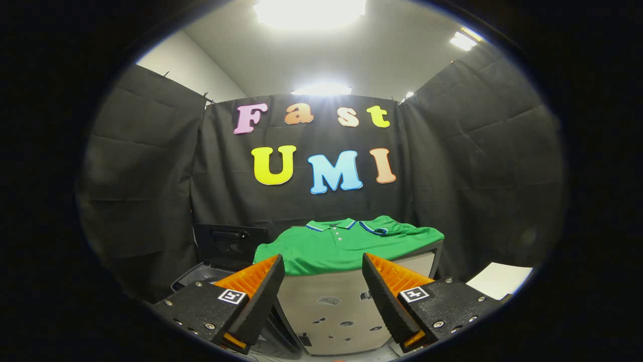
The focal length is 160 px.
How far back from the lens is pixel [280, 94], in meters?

Around 1.22 m.

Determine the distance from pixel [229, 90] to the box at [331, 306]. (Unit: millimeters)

Around 2953 mm, point to point.

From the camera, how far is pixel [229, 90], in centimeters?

Looks like 177 cm.

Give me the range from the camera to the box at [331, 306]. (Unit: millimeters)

The box at [331, 306] sits about 296 mm away.

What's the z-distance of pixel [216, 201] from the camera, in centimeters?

It's roughly 94 cm from the lens.

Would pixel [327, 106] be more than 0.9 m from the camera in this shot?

Yes.

